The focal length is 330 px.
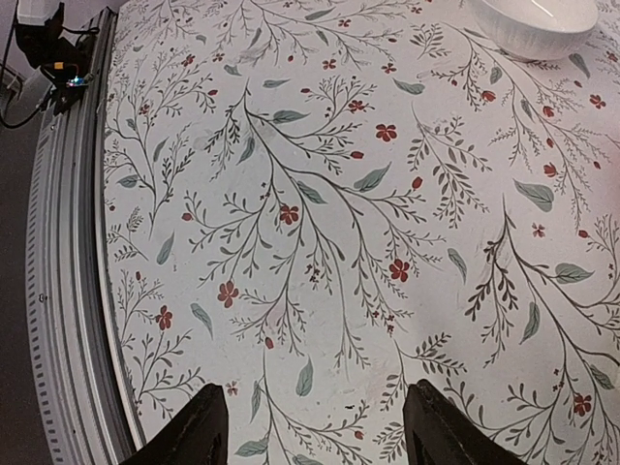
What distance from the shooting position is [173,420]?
0.07 meters

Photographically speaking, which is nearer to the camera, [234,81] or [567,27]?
[567,27]

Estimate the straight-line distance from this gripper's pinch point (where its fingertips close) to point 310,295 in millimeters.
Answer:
124

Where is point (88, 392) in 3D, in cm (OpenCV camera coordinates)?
(-21.5, 15.7, 24.2)

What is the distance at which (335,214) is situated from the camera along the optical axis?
0.23 meters

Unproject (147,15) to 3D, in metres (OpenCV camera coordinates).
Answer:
(-0.270, -0.354, 0.418)

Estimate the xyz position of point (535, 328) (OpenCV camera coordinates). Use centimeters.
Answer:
(14.2, 6.3, 17.1)

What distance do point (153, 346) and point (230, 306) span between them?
0.264 ft

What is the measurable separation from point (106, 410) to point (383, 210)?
0.985ft

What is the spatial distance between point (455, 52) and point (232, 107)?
210 millimetres

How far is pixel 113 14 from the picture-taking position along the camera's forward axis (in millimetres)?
480

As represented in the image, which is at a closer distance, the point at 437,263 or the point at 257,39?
the point at 437,263

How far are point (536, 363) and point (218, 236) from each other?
0.24 metres

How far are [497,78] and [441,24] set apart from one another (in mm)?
83

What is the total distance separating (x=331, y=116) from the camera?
0.26 metres

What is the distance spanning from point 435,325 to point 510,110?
17.4 centimetres

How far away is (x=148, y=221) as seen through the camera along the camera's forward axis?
275mm

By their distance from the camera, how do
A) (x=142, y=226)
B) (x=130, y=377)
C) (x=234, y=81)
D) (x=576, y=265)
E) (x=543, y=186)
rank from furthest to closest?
(x=234, y=81)
(x=142, y=226)
(x=130, y=377)
(x=543, y=186)
(x=576, y=265)

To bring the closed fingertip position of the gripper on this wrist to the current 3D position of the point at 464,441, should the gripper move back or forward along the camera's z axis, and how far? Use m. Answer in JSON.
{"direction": "back", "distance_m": 0.036}

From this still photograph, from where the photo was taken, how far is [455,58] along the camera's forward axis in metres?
0.24

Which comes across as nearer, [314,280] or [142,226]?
[314,280]

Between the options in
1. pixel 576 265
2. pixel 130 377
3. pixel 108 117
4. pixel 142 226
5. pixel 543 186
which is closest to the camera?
pixel 576 265

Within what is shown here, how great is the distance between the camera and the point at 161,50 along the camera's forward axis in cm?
36.1

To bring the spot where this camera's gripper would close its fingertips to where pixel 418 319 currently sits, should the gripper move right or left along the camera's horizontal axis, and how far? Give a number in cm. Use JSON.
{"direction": "right", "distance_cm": 6.5}

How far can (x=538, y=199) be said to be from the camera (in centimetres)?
19.3

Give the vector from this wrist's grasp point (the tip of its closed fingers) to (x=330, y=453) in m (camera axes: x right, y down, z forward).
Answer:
(0.011, 0.093, 0.088)

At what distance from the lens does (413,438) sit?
0.09m
